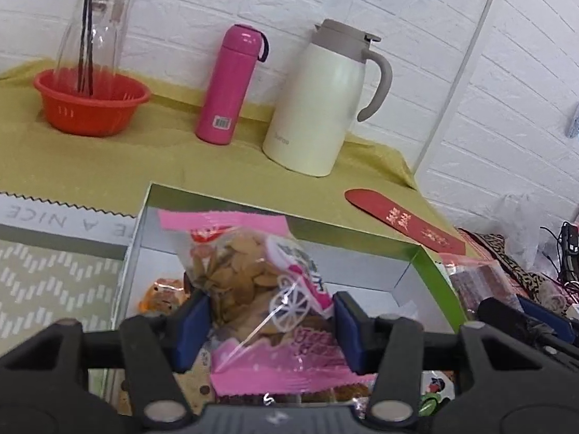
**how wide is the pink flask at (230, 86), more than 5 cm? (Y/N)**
Y.

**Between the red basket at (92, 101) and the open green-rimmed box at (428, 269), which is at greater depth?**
The red basket.

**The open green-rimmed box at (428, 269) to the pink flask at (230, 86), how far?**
41.3 cm.

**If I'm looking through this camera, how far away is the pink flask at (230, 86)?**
59.7 cm.

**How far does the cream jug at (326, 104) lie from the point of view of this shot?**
60.9 cm.

